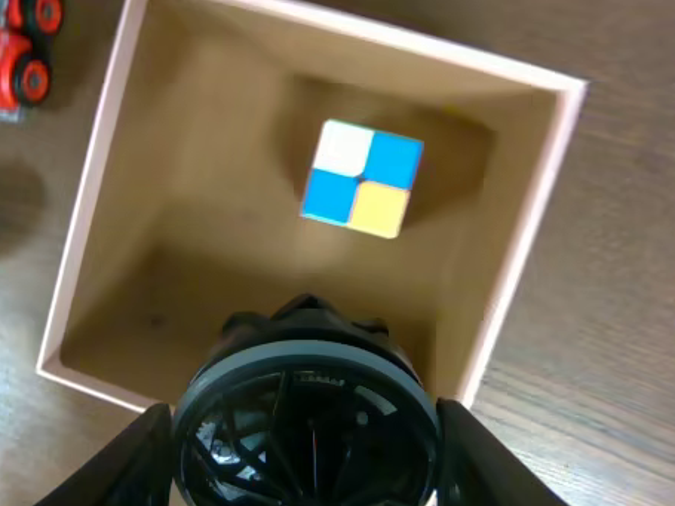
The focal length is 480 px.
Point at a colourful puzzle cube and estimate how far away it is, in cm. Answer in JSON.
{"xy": [364, 166], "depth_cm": 24.3}
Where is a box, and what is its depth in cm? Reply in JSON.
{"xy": [242, 64], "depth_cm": 29.6}
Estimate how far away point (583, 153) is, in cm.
28.0
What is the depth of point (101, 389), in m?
0.21
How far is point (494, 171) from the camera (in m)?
0.26
